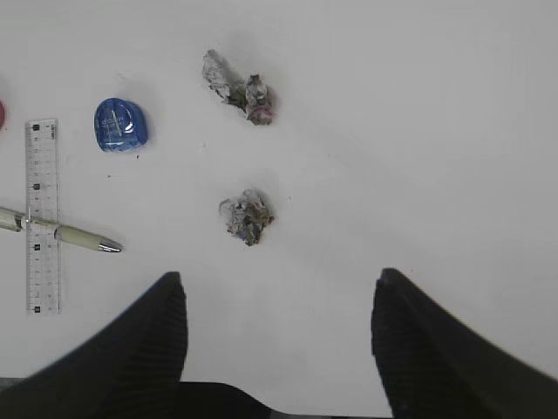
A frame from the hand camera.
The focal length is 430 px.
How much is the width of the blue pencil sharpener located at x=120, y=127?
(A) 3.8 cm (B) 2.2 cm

(A)

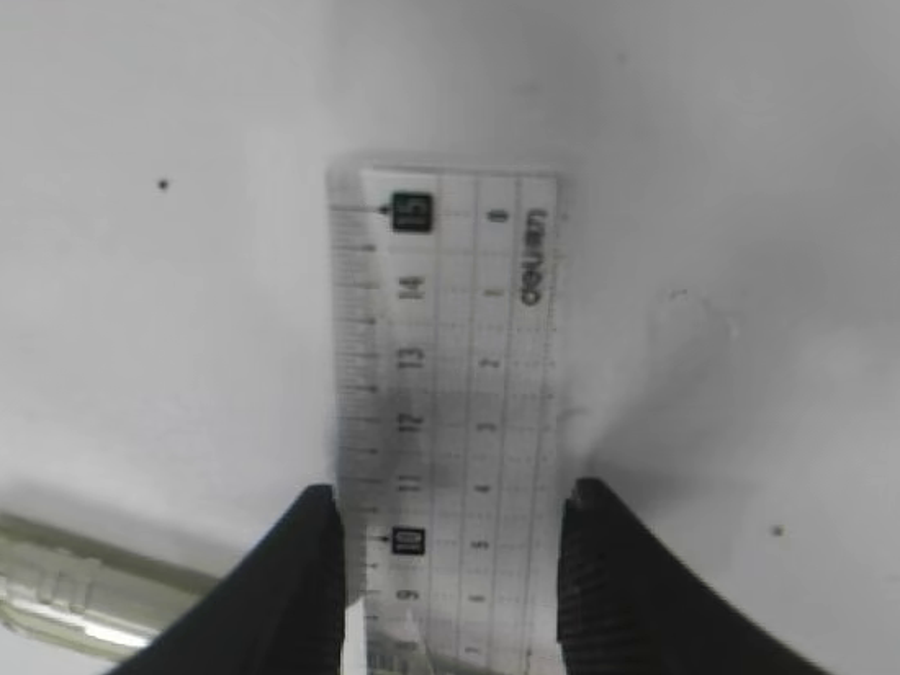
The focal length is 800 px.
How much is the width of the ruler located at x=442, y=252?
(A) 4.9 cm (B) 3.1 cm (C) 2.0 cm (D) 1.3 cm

(B)

